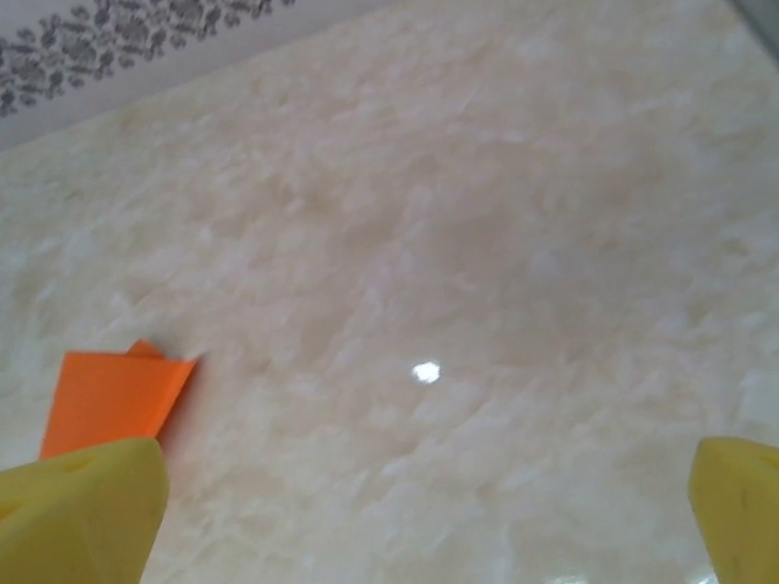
Relative to my fingertips, how far to the side is the orange paper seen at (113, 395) in inches? A rough figure will do. Just the number. Use signs: + is right.
Answer:
-8
With 4 inches more along my pointing direction, would I still be short of the orange paper?
Answer:
yes
